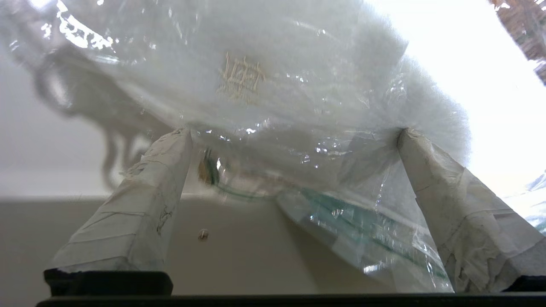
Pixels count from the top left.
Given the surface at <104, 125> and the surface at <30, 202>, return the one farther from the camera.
The surface at <30, 202>.
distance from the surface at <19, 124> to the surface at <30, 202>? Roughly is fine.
7 cm.
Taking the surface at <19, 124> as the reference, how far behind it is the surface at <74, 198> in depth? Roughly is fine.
3 cm.
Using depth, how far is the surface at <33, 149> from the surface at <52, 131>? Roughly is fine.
2 cm.
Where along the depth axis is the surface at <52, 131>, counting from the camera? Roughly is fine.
17 cm.
